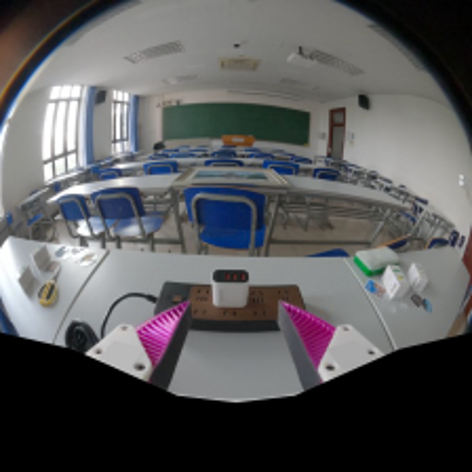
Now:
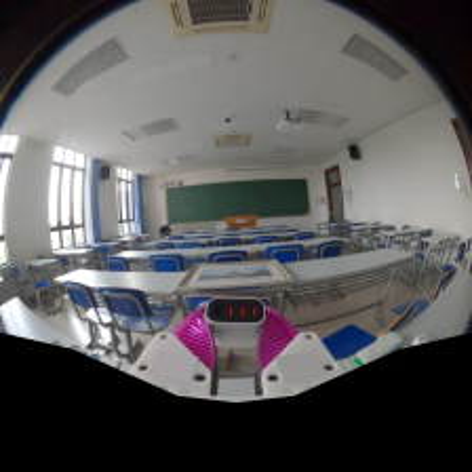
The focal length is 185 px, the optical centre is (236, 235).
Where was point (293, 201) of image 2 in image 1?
[293, 130]
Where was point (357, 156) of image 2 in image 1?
[365, 106]
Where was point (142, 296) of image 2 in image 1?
[136, 193]
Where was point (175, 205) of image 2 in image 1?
[171, 122]
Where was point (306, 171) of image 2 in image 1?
[311, 105]
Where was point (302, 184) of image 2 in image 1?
[304, 116]
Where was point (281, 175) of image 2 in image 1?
[284, 104]
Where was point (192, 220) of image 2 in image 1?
[187, 137]
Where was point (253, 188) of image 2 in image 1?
[254, 111]
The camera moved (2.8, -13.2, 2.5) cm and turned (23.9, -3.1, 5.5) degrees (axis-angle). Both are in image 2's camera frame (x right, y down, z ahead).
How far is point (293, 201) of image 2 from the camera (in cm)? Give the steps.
Match in image 1: (293, 130)
Lens distortion: too large to triangulate
Depth by eye ≈ 670.5 cm
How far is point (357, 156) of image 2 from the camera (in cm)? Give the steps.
Match in image 1: (365, 106)
Lens distortion: too large to triangulate
Depth by eye ≈ 397.7 cm
